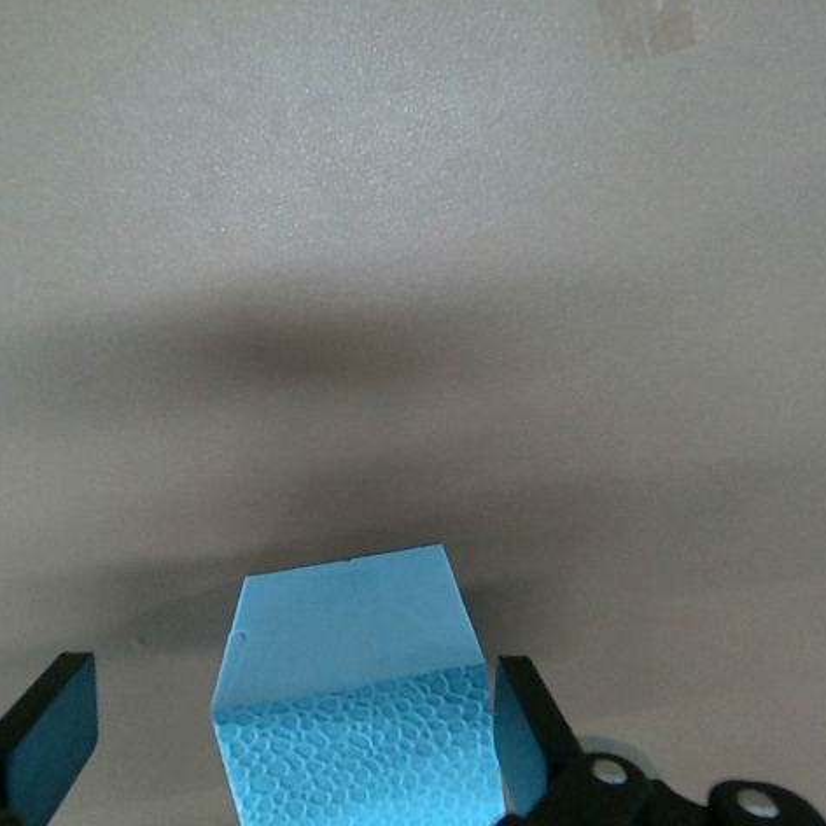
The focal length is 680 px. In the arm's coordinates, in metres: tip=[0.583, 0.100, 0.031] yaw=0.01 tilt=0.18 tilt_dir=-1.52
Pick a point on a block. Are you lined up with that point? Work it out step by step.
Block: at (352, 686)
Where the gripper would land: (297, 670)
Offset right in the image ~ 0.013 m
Offset up in the image ~ 0.010 m (as if seen from straight overhead; perspective puts the point's pixel below the landing spot)
Image right, in the arm's axes = (cos(yaw), sin(yaw)) = (cos(0.01), sin(0.01)) = (1.000, 0.010)
Image up, in the arm's axes = (-sin(yaw), cos(yaw)) = (-0.010, 1.000)
Move = offset right * image right + offset up * image up = 0.013 * (1.000, 0.010) + 0.010 * (-0.010, 1.000) = (0.013, 0.010) m
New position = tip + move = (0.583, 0.100) + (0.013, 0.010) = (0.596, 0.110) m
Distance to move = sqrt(0.013**2 + 0.010**2) = 0.016 m
Lined up (within 0.02 m)? 0.016 < 0.02, so yes
